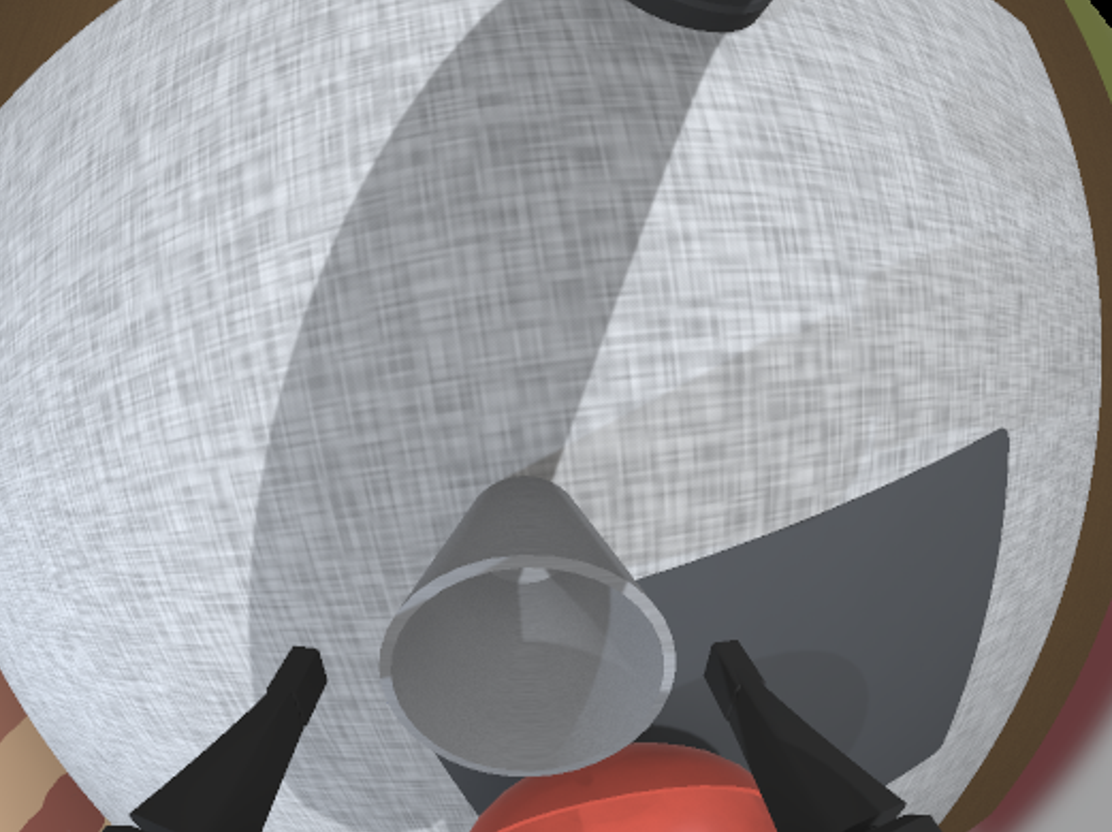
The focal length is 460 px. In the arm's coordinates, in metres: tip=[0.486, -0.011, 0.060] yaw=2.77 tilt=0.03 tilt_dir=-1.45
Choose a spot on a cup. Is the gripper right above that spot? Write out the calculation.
Cup: at (526, 641)
Spot straight below the gripper: (517, 532)
Offset right in the picture ≈ 0.003 m
Offset up in the picture ≈ -0.029 m
Picture right, in the arm's axes = (cos(yaw), sin(yaw)) = (cos(2.77), sin(2.77)) = (-0.932, 0.363)
Picture up, in the arm's axes = (-sin(yaw), cos(yaw)) = (-0.363, -0.932)
Move = offset right * picture right + offset up * picture up = 0.003 * (-0.932, 0.363) + (-0.029) * (-0.363, -0.932) = (0.008, 0.028) m
Goal = tip + move = (0.486, -0.011) + (0.008, 0.028) = (0.494, 0.017) m
Length of the move = sqrt(0.008^2 + 0.028^2) = 0.029 m
Lined up (within 0.02 m)? 0.029 >= 0.02, so no
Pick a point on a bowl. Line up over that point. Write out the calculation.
Bowl: at (617, 830)
Spot straight below the gripper: (517, 532)
Offset right in the picture ≈ 0.068 m
Offset up in the picture ≈ -0.236 m
Picture right, in the arm's axes = (cos(yaw), sin(yaw)) = (cos(2.77), sin(2.77)) = (-0.932, 0.363)
Picture up, in the arm's axes = (-sin(yaw), cos(yaw)) = (-0.363, -0.932)
Move = offset right * picture right + offset up * picture up = 0.068 * (-0.932, 0.363) + (-0.236) * (-0.363, -0.932) = (0.022, 0.245) m
Goal = tip + move = (0.486, -0.011) + (0.022, 0.245) = (0.508, 0.234) m
Length of the move = sqrt(0.022^2 + 0.245^2) = 0.246 m
Lined up to begin with (within 0.02 m)? 0.246 >= 0.02, so no
